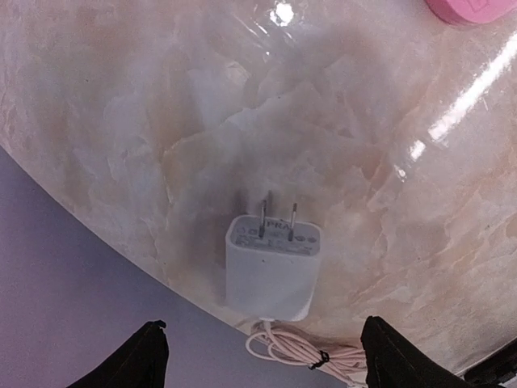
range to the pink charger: 2.6 in
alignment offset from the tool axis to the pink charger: Right: 2.5 in / up: 4.5 in
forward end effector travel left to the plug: 1.1 in
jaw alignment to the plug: Right: 0.2 in / up: 0.6 in
